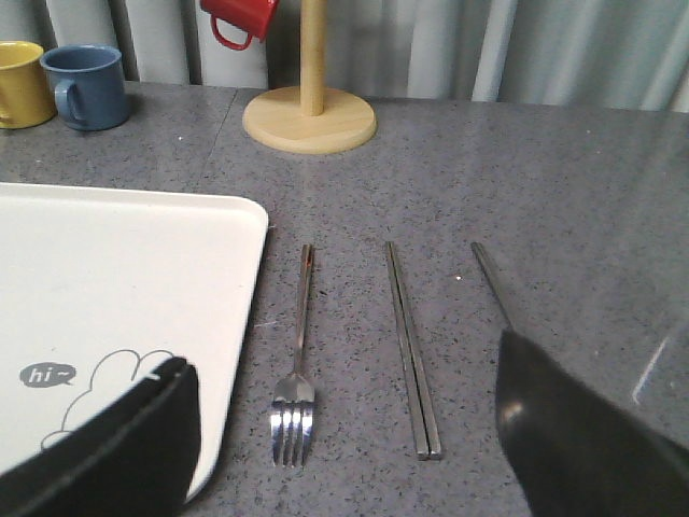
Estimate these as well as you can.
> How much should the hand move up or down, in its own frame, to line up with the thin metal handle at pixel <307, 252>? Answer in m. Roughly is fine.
down by 0.08 m
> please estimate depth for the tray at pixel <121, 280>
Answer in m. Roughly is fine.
0.38 m
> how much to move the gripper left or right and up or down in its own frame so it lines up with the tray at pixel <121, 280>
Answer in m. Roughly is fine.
left by 0.16 m; down by 0.09 m
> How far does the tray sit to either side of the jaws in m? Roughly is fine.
left by 0.16 m
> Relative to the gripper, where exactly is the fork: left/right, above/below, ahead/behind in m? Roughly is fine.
left by 0.03 m; down by 0.12 m; forward by 0.16 m
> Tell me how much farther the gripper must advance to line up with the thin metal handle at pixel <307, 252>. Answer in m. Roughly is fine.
0.29 m
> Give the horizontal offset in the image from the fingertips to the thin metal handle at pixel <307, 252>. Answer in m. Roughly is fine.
left by 0.03 m
